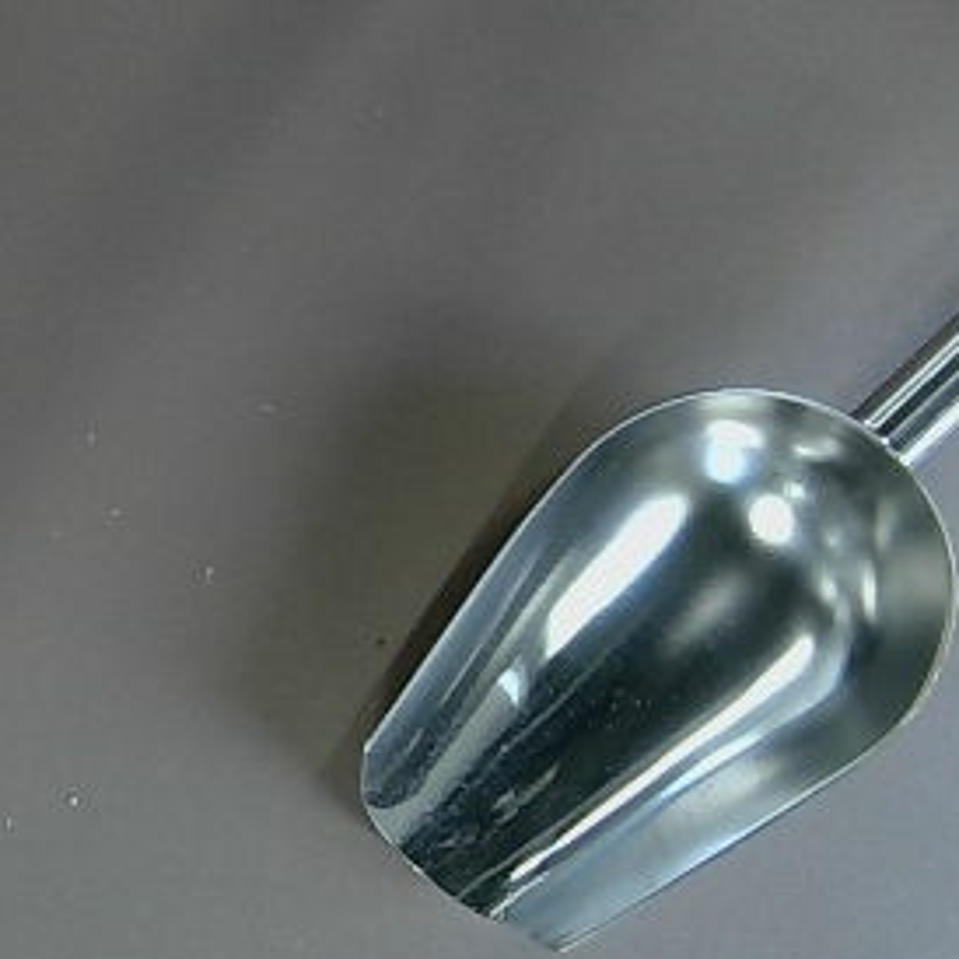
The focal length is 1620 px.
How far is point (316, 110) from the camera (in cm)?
39.6
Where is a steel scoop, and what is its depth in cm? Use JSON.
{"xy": [708, 621], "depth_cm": 38.3}
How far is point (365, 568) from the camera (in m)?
0.40
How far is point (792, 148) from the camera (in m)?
0.41
